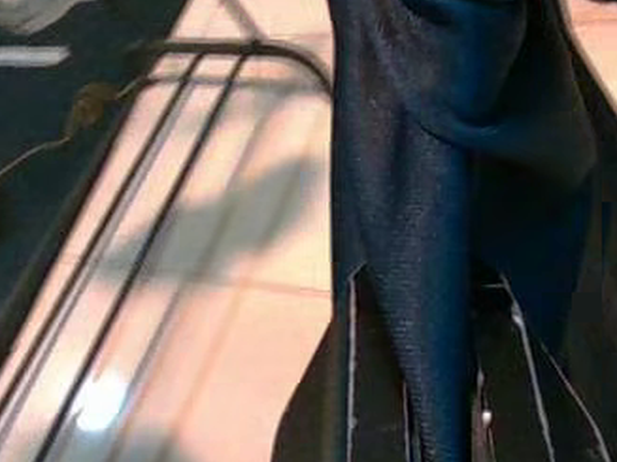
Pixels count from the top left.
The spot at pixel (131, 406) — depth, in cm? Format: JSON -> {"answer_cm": 113.6}
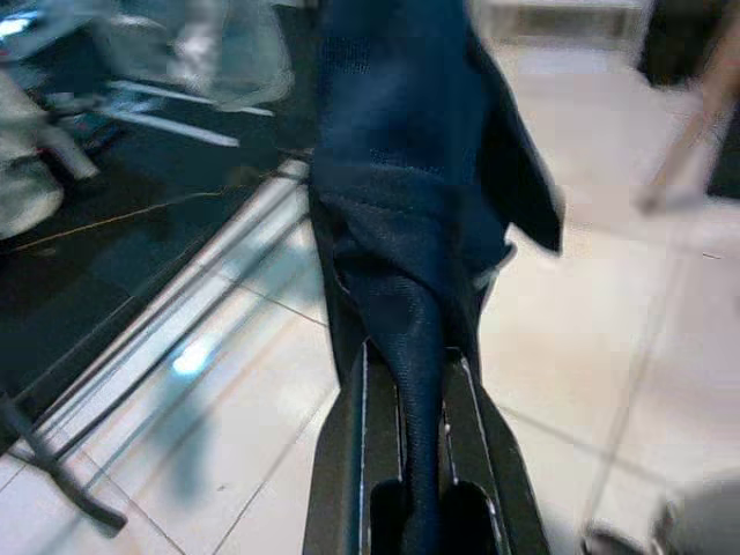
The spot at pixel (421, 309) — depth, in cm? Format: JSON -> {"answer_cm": 8.7}
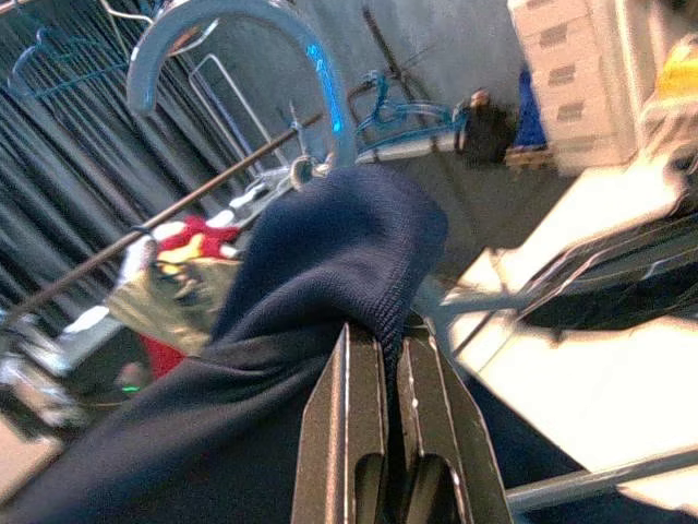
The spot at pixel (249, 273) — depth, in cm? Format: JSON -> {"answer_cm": 13.5}
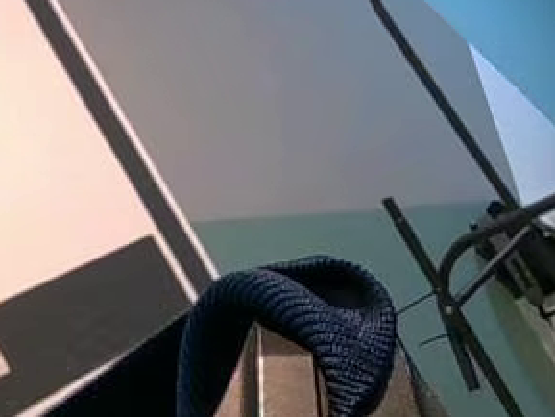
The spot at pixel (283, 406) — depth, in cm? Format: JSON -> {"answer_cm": 8.1}
